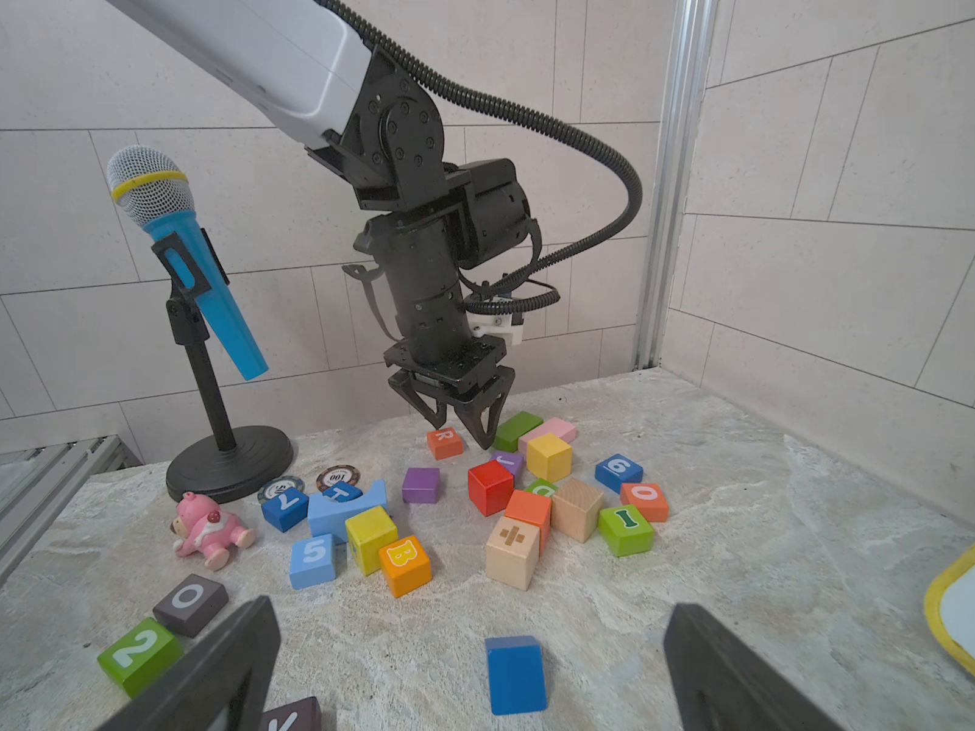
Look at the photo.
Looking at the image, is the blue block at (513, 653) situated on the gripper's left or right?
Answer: right
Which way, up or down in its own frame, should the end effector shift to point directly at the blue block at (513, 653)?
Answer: down
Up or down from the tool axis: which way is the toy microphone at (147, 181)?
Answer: up
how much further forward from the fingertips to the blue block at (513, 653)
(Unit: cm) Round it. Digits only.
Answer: 8
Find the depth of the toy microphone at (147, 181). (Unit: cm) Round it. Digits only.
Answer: 31
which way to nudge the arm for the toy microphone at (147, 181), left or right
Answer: left
